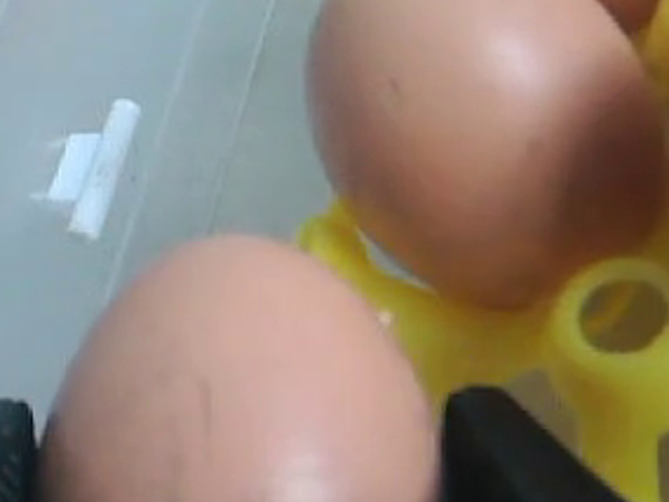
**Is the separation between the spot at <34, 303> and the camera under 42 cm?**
yes

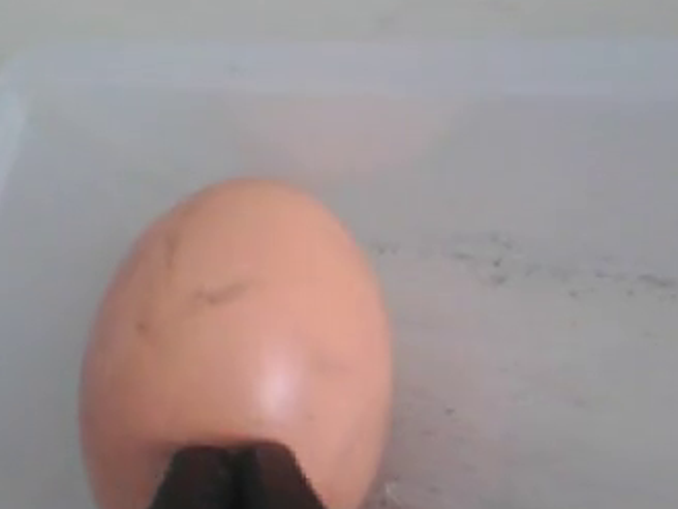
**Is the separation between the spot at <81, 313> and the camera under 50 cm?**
yes

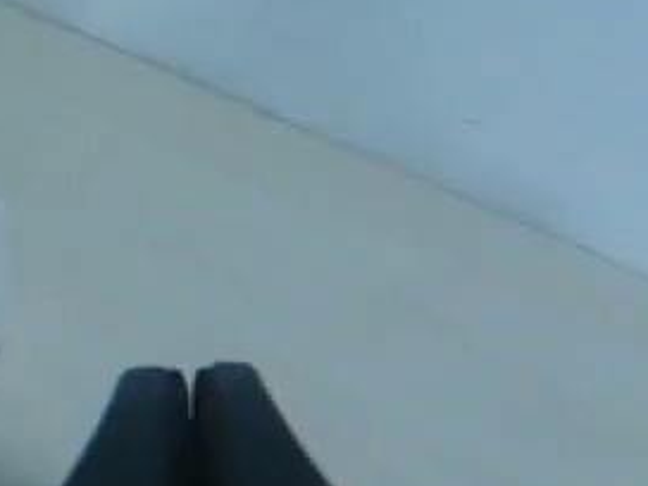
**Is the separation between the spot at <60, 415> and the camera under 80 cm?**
yes

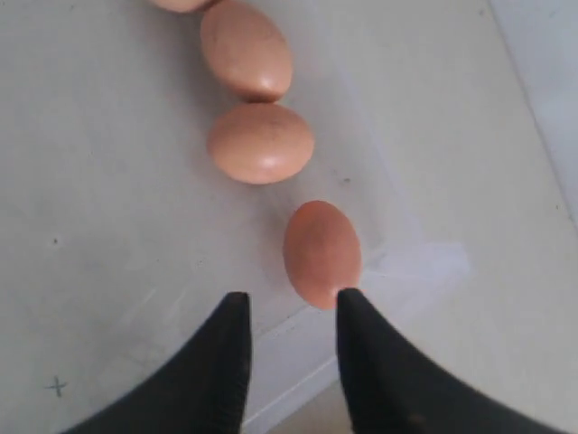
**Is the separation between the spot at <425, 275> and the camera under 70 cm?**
yes

